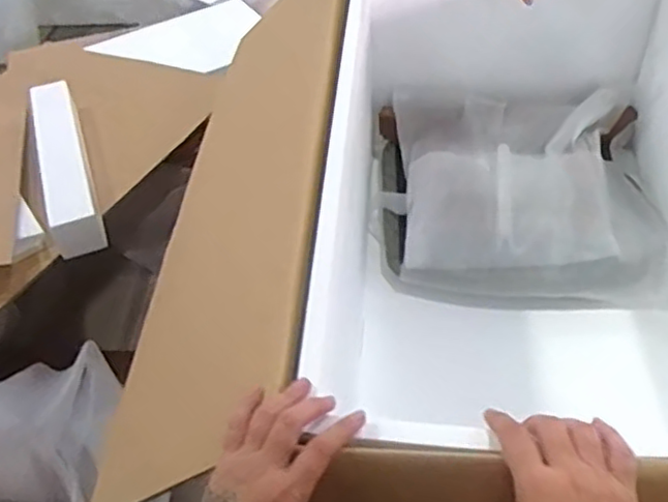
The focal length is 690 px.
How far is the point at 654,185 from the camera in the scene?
4.142 ft

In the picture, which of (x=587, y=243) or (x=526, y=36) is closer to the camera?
(x=587, y=243)

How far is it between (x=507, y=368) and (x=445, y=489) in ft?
2.128

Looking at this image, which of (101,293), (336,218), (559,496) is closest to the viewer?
(559,496)

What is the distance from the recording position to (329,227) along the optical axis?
42.41 inches

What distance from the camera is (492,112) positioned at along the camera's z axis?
1.321m

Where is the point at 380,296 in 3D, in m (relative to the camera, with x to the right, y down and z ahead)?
(0.079, 0.078, 1.183)

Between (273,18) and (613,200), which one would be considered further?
(273,18)

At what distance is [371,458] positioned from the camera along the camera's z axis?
534 mm

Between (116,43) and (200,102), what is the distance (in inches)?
13.62

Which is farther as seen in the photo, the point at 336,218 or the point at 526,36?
the point at 526,36

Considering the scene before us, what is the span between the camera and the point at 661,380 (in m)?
1.077

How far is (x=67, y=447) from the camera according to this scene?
80.0 cm

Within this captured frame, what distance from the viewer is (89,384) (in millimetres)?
934

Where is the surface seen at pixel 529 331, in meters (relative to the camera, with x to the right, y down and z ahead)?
(0.327, 0.135, 1.150)

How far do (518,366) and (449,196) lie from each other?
0.320 meters

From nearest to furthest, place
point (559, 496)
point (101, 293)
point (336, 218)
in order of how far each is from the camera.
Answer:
point (559, 496), point (336, 218), point (101, 293)

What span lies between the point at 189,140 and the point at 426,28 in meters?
0.476

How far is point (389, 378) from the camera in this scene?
1186 mm

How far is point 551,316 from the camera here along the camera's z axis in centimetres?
114.6

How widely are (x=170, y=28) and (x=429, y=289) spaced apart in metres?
0.936

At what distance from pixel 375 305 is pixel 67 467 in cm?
56.5

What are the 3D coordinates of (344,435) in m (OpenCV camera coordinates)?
(0.008, 0.139, 0.523)
